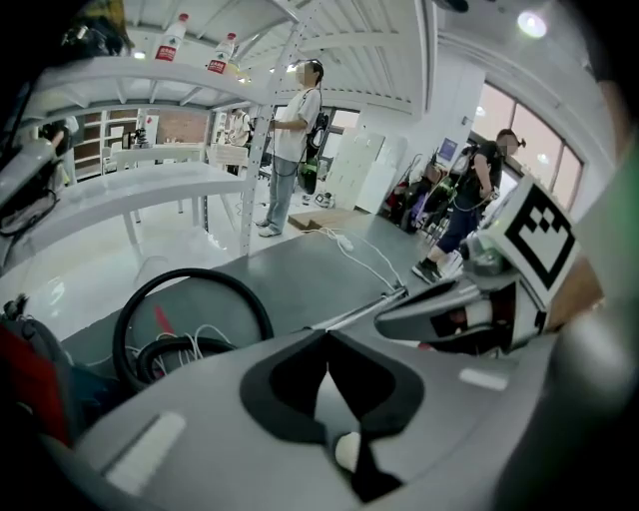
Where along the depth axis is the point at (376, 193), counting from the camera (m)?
2.949 meters.
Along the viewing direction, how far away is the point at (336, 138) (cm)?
364.6 centimeters.
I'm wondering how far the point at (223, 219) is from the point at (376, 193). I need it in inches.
111.8 inches.
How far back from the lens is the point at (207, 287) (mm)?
508 millimeters.
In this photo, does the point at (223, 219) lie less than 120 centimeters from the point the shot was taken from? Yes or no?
No.
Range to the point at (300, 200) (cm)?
315.9 centimeters.
